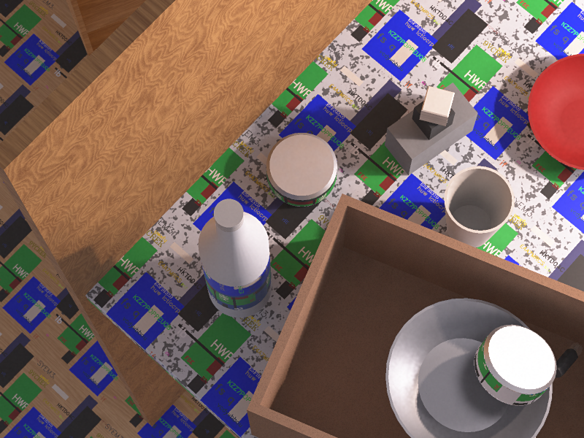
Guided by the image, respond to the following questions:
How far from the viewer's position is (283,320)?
1.840m

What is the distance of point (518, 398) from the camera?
166.2cm

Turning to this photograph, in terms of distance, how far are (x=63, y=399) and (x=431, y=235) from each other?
124.2 centimetres

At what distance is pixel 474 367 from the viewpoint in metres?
1.726

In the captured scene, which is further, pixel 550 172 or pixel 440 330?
pixel 550 172

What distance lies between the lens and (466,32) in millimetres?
1944

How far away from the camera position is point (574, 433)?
1796 millimetres

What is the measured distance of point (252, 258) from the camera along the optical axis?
164.9cm

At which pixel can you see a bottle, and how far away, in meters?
(236, 260), 1.640 meters

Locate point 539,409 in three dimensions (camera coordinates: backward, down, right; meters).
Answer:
(-1.703, 0.209, 0.270)

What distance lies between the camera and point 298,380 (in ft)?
5.957

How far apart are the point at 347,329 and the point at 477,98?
33.4cm

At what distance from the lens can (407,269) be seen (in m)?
1.835

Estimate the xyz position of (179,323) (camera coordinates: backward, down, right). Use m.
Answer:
(-1.839, 0.124, -0.132)

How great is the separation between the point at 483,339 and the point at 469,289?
0.089 meters

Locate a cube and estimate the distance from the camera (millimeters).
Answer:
[436,106], 1776 millimeters

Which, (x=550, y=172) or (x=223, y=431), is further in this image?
(x=223, y=431)

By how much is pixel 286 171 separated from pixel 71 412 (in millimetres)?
1055

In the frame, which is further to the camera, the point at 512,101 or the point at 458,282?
the point at 512,101
